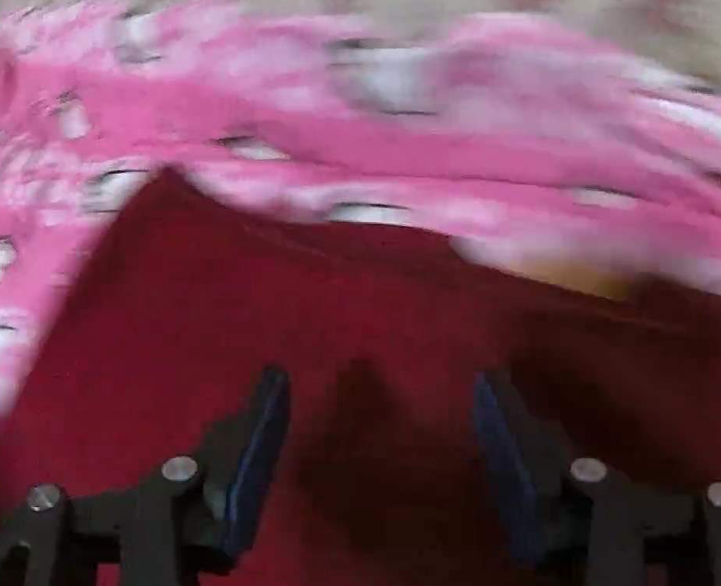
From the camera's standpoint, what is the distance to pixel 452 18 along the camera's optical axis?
19.7 centimetres

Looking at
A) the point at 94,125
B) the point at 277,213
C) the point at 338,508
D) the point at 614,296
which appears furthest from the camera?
the point at 94,125

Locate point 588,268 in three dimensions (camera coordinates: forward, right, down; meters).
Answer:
(0.184, 0.096, -0.009)

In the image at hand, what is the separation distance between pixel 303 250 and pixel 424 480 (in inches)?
4.33

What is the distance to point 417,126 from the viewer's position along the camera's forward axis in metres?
0.208

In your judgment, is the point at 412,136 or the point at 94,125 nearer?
the point at 412,136

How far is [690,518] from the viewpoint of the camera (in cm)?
6.5

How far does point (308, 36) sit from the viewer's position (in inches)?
7.99

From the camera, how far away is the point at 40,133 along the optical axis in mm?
324

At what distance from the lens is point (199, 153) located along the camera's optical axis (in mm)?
287

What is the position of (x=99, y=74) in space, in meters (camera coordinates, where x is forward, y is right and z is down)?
(0.293, -0.200, -0.160)

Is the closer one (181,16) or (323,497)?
(323,497)

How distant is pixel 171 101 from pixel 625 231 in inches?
10.87

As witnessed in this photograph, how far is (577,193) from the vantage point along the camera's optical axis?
197 mm

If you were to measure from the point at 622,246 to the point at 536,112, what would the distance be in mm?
69

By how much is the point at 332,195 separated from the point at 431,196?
0.052 meters

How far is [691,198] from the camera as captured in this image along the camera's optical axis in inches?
6.91

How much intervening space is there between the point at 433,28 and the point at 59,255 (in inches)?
10.30

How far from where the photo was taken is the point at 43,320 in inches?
9.04

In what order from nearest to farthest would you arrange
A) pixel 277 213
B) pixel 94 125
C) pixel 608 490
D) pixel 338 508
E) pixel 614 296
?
pixel 608 490
pixel 338 508
pixel 614 296
pixel 277 213
pixel 94 125

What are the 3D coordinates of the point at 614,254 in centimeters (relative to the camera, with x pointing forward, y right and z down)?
(18.3, 10.9, -1.5)

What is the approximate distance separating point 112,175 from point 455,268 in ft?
0.840

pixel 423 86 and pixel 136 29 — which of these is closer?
pixel 423 86
